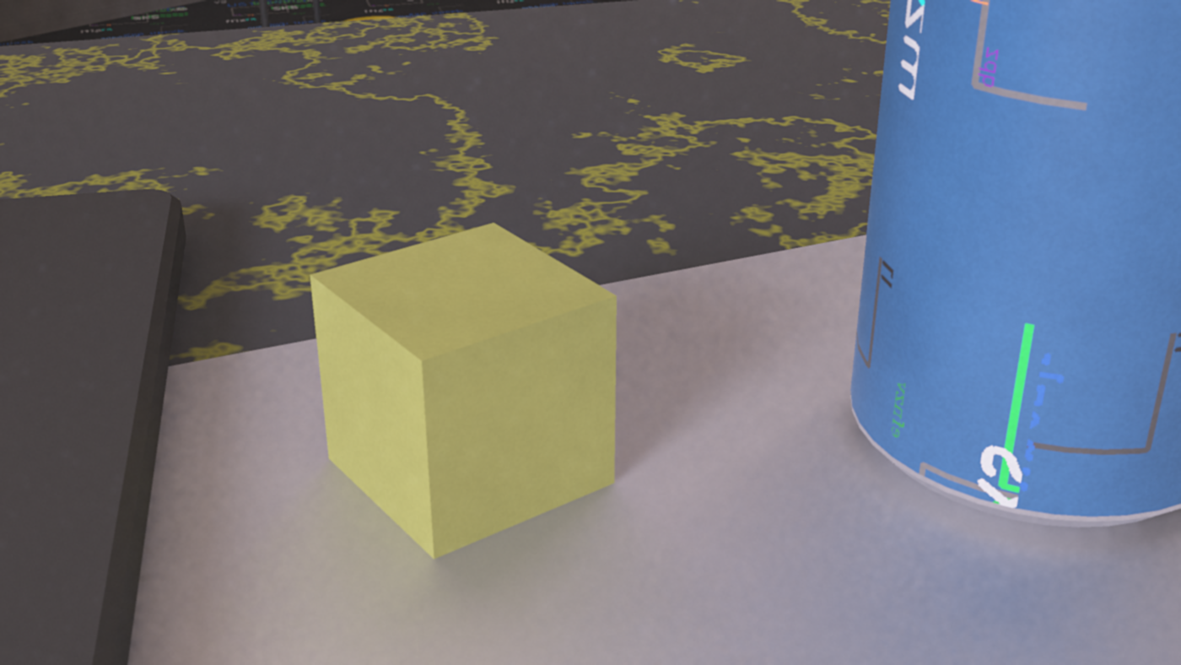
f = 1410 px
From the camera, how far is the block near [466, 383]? Looks like 21.1 centimetres.
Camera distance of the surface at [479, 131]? 39.5 centimetres or so.
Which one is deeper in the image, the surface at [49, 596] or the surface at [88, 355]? The surface at [88, 355], by depth.
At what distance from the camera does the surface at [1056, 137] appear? 19.7 centimetres, roughly.
